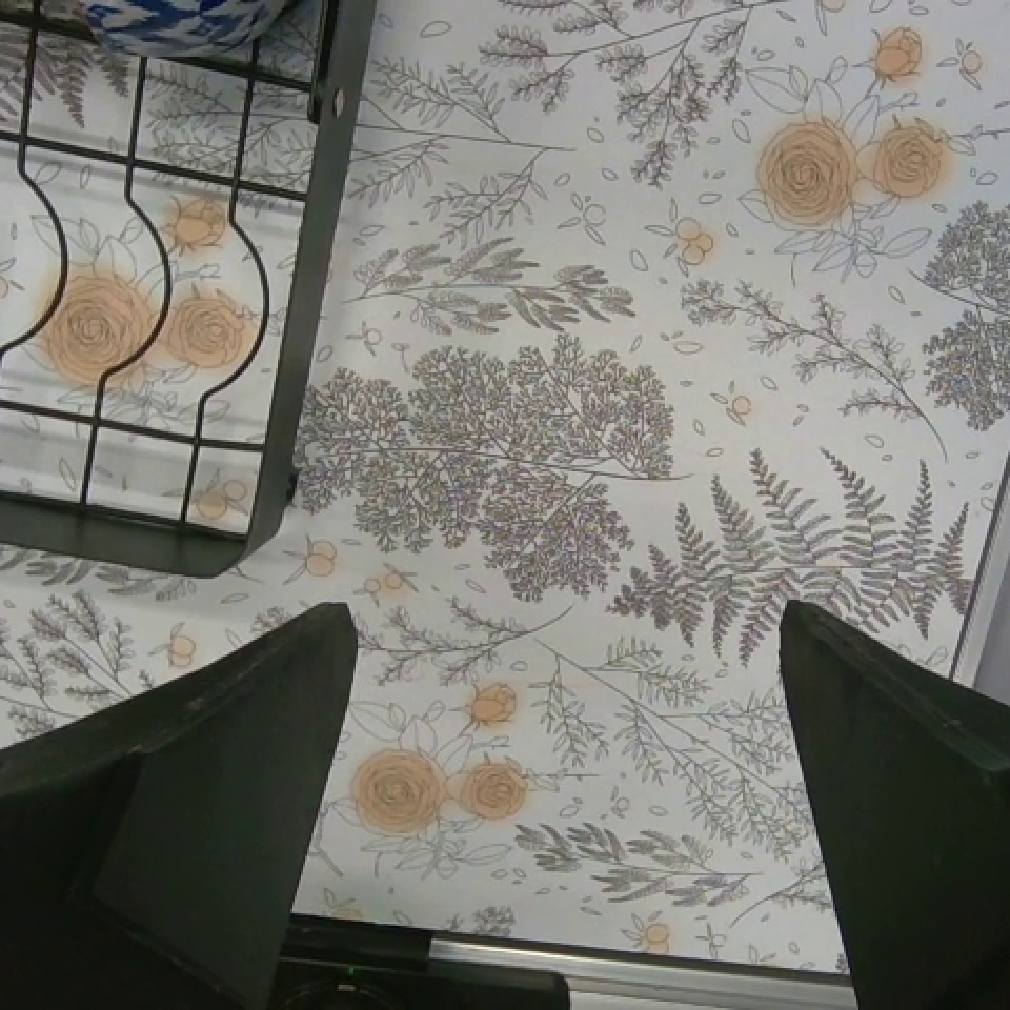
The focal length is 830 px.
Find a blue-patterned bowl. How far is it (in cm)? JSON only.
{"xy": [186, 36], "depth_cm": 23.5}
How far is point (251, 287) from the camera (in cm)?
31.3
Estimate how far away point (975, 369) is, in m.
0.340
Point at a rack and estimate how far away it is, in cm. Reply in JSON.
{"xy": [93, 516], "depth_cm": 30.2}
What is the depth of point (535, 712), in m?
0.352
